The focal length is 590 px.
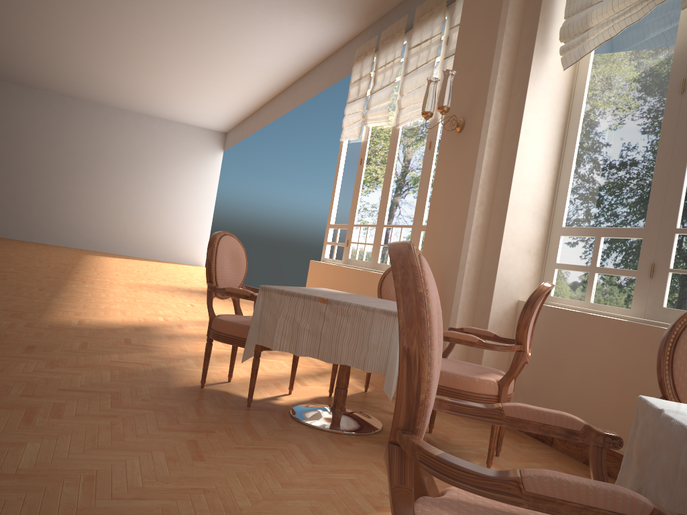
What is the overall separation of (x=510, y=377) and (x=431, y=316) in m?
1.97

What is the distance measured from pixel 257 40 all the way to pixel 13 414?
7810mm

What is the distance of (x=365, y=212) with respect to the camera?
270 inches

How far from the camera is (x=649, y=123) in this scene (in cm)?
334

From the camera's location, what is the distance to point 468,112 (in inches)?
164

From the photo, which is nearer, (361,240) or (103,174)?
(361,240)

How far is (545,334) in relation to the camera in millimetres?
3623

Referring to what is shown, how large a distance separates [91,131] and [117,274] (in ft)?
25.4

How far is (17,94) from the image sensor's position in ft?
50.8

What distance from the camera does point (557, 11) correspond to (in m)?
3.87

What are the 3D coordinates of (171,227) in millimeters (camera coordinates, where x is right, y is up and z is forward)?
(-4954, 1068, 17125)

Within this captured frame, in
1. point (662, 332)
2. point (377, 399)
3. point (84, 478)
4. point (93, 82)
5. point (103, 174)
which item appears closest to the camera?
point (84, 478)

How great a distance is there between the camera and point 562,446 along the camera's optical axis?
3.37 m

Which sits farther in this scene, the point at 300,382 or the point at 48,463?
the point at 300,382

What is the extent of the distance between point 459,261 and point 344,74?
5363 millimetres

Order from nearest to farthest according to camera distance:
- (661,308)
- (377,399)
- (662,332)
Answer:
(662,332) → (661,308) → (377,399)

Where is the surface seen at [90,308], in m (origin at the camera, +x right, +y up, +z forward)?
(-2.48, -0.43, 5.82)

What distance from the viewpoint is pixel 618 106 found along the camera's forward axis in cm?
357

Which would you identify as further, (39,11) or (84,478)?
(39,11)

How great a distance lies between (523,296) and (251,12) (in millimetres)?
6060

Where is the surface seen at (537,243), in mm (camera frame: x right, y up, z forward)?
(1280, 139, 3936)

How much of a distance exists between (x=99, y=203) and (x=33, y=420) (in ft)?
49.6

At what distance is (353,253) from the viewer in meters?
7.03
